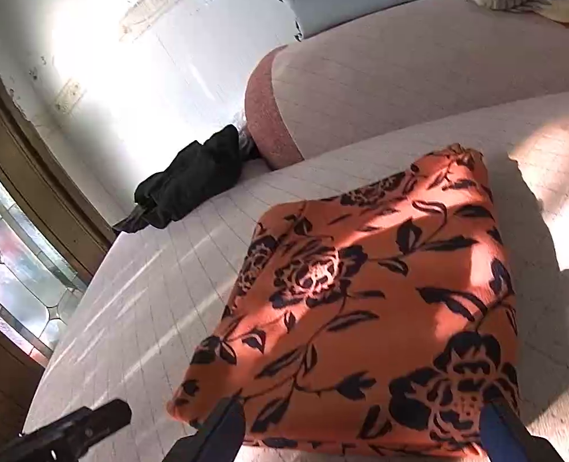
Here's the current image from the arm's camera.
Query: In terms of distance to the camera, which is greater: the point at <71, 399> or the point at <240, 43>?
Result: point at <240, 43>
Query: Of the two, the point at <78, 225> and the point at <240, 58>, which one is farther back?
Result: point at <78, 225>
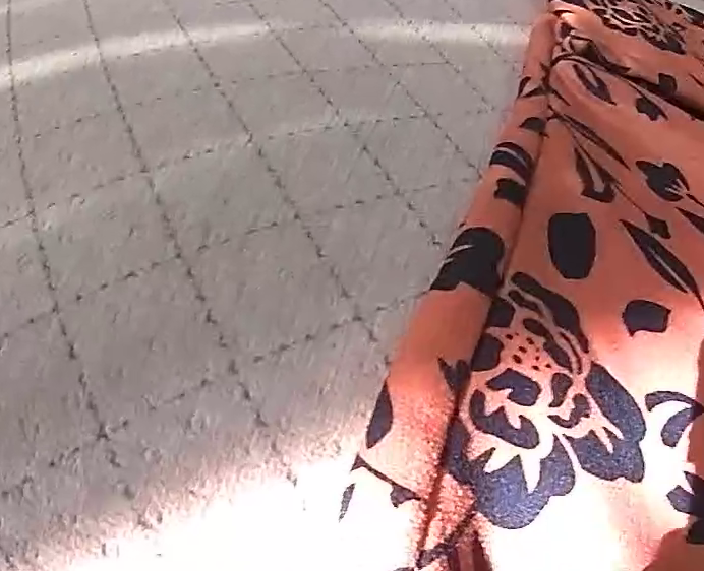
Query: In terms of distance to the camera, which is greater: the point at <546, 281> or the point at <536, 554>?
Result: point at <546, 281>
Query: Of the two, the point at <501, 229> and the point at <594, 535>, which one is farther back?
Result: point at <501, 229>
